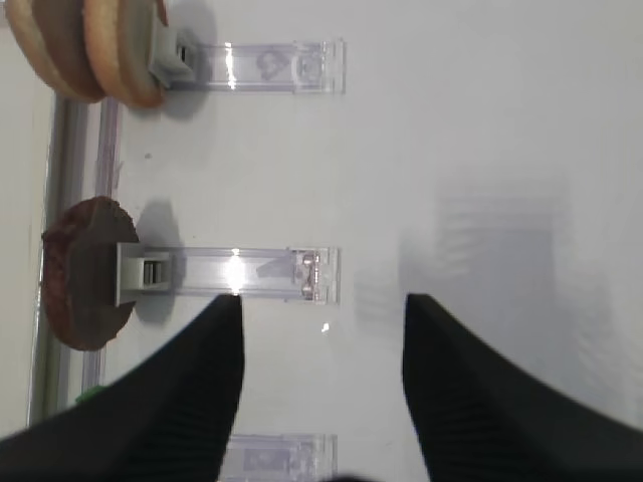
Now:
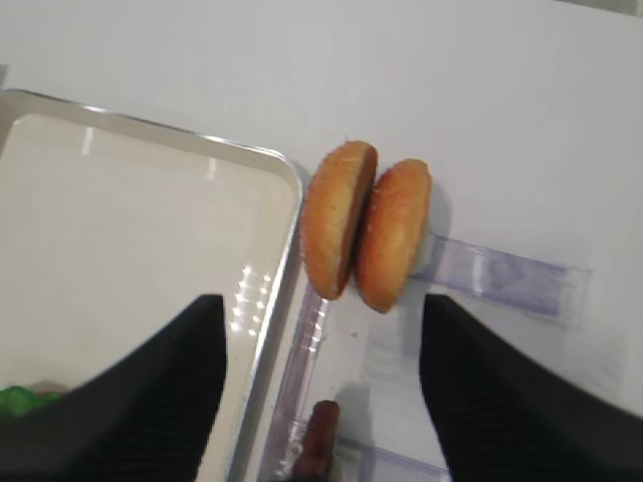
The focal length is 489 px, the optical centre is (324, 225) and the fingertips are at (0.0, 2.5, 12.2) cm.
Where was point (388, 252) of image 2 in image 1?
[94, 22]
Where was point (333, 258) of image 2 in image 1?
[31, 32]
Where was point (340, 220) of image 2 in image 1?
out of view
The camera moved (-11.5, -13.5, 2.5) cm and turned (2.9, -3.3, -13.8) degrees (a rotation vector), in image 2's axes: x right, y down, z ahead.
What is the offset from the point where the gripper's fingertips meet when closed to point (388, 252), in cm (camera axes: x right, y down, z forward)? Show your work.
In image 1: (94, 22)
Lens distortion: small
With the camera's turn undone = (94, 22) rotated by (-2.9, 3.3, 13.8) degrees = (181, 11)
Shift in y = 11 − 252 = -241 px
Pixels from centre = 11 − 225 = -214 px
Depth = (focal length × move down − pixels from centre × move ahead) / shift = (489 × (-13.5) − (-214) × 2.5) / (-241) = (-6601.5 − (-535)) / (-241) = -6066.5 / (-241) = 25.2 cm
Right of the camera = (x − centre x) × depth / focal length = (388 − 324) × 25.2 / 489 = 3.3 cm
Down from the camera = (y − centre y) × depth / focal length = (252 − 225) × 25.2 / 489 = 1.4 cm
Offset = (right, down, depth) − fingertips = (3.3, 1.4, 25.2) − (0.0, 2.5, 12.2) = (3.3, -1.1, 13.0) cm
Would the fingertips close on that exact spot? no
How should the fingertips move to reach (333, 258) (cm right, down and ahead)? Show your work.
In image 1: (31, 32)
Lens distortion: small
With the camera's turn undone = (31, 32) rotated by (-2.9, 3.3, 13.8) degrees = (122, 8)
Shift in y = 8 − 258 = -250 px
Pixels from centre = 8 − 225 = -217 px
Depth = (focal length × move down − pixels from centre × move ahead) / shift = (489 × (-13.5) − (-217) × 2.5) / (-250) = (-6601.5 − (-542.5)) / (-250) = -6059 / (-250) = 24.2 cm
Right of the camera = (x − centre x) × depth / focal length = (333 − 324) × 24.2 / 489 = 0.4 cm
Down from the camera = (y − centre y) × depth / focal length = (258 − 225) × 24.2 / 489 = 1.6 cm
Offset = (right, down, depth) − fingertips = (0.4, 1.6, 24.2) − (0.0, 2.5, 12.2) = (0.4, -0.9, 12.0) cm
Would the fingertips close on that exact spot? no
